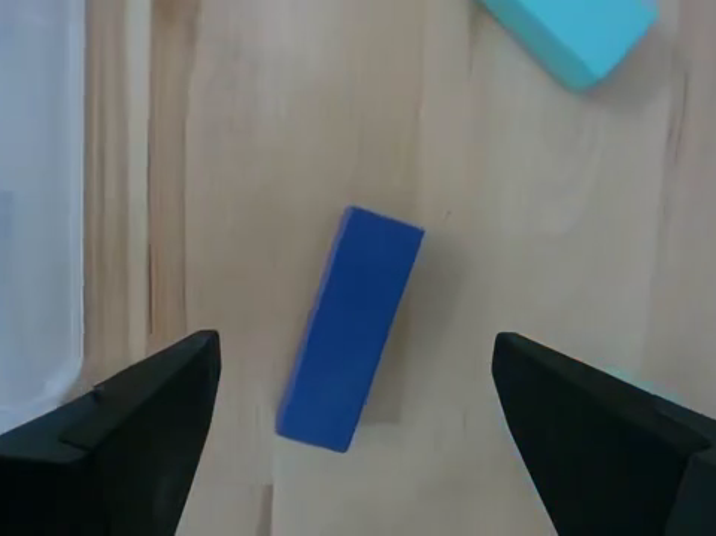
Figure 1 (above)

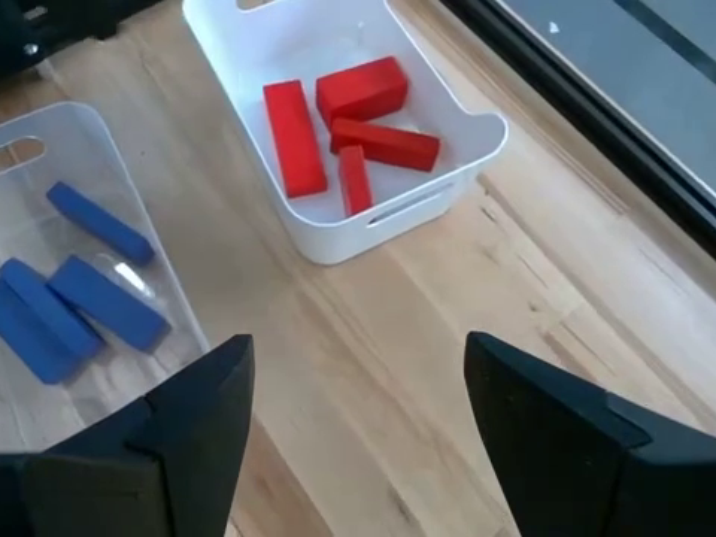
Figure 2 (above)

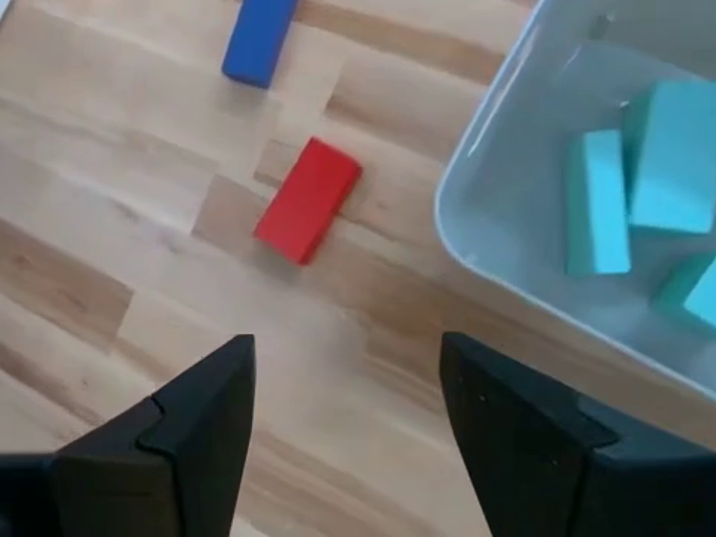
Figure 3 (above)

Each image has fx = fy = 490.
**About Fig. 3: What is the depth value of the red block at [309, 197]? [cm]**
25.0

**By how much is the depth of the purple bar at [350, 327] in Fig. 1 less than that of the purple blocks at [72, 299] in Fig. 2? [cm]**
14.6

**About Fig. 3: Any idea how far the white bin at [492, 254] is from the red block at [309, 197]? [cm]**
9.7

